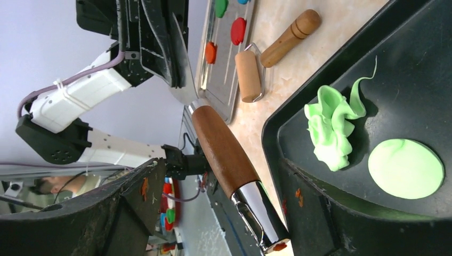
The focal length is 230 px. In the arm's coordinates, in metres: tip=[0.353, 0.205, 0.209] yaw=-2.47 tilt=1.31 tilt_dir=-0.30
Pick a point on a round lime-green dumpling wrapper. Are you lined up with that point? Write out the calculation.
Round lime-green dumpling wrapper: pixel (405, 165)
Where the gripper would land if it went straight down: (387, 155)
Gap right in the image ≈ 0.016 m
Gap up in the image ≈ -0.009 m
Image right, in the arm's axes = (cos(yaw), sin(yaw)) = (cos(-2.47), sin(-2.47)) = (-0.783, -0.622)
Image up, in the arm's axes = (-sin(yaw), cos(yaw)) = (0.622, -0.783)
Move = gap right * image right + gap up * image up = 0.016 * (-0.783, -0.622) + (-0.009) * (0.622, -0.783) = (-0.018, -0.003) m
New position = tip + move = (0.353, 0.205) + (-0.018, -0.003) = (0.335, 0.202) m
Distance to move = sqrt((-0.018)^2 + (-0.003)^2) = 0.018 m
Lined up (within 0.02 m)? 0.018 < 0.02, so yes
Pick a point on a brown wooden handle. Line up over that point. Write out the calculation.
Brown wooden handle: pixel (305, 25)
Where the gripper would land if it went straight down: (387, 155)
Gap right in the image ≈ -0.087 m
Gap up in the image ≈ 0.172 m
Image right, in the arm's axes = (cos(yaw), sin(yaw)) = (cos(-2.47), sin(-2.47)) = (-0.783, -0.622)
Image up, in the arm's axes = (-sin(yaw), cos(yaw)) = (0.622, -0.783)
Move = gap right * image right + gap up * image up = -0.087 * (-0.783, -0.622) + 0.172 * (0.622, -0.783) = (0.175, -0.081) m
New position = tip + move = (0.353, 0.205) + (0.175, -0.081) = (0.528, 0.124) m
Distance to move = sqrt(0.175^2 + (-0.081)^2) = 0.193 m
Lined up to begin with (within 0.02 m)? 0.193 >= 0.02, so no
